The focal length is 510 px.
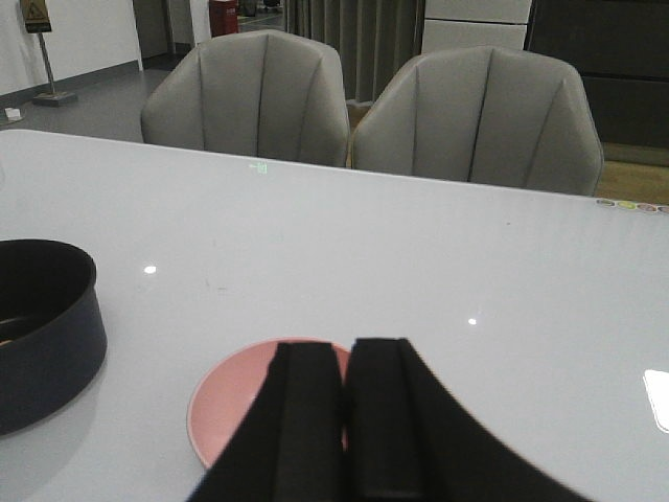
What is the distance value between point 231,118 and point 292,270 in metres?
0.726

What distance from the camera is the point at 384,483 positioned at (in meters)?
0.079

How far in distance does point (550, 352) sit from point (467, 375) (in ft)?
0.301

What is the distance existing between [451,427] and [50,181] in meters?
0.885

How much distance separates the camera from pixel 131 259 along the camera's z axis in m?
0.621

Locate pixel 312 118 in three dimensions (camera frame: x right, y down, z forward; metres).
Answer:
(-0.042, -0.264, 1.132)

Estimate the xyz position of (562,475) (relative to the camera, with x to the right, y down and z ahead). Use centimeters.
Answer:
(16.7, 17.0, 37.4)

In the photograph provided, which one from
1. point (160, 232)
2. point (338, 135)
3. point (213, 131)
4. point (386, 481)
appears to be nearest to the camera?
point (386, 481)

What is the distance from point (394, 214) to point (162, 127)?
0.681m

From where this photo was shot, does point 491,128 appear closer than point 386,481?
No

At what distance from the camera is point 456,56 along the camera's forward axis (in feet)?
3.609

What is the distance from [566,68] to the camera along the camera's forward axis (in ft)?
3.375

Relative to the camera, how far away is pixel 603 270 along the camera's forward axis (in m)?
0.619

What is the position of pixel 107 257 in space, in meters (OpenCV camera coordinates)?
(-0.271, 0.023, 0.625)

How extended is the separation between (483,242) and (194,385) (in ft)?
1.344

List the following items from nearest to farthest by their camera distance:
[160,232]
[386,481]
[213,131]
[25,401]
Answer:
[386,481]
[25,401]
[160,232]
[213,131]

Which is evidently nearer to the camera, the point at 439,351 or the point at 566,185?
the point at 439,351

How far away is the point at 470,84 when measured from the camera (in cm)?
109.2

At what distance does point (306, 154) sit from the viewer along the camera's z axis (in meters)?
1.160

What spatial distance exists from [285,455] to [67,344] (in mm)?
374

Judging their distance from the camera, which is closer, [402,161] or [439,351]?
[439,351]

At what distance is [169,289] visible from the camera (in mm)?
569

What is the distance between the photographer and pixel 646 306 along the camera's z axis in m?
0.555
